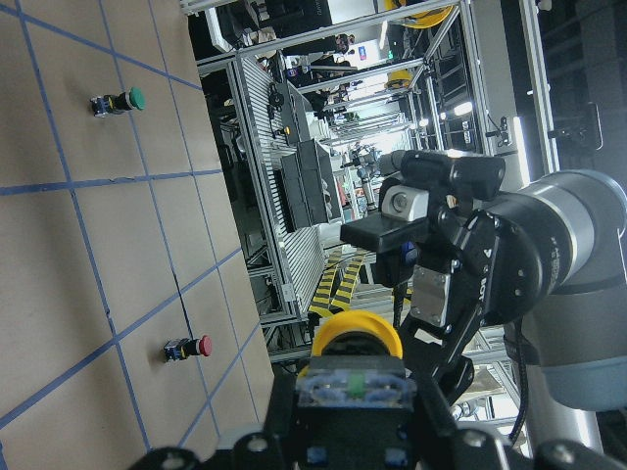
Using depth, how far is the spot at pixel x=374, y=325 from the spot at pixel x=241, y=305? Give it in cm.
113.7 cm

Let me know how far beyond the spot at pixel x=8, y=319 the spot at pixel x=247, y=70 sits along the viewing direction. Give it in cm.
142.4 cm

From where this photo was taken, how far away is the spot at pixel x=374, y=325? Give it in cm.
19.1 cm

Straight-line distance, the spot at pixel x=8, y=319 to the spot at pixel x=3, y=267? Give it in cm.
5.9 cm

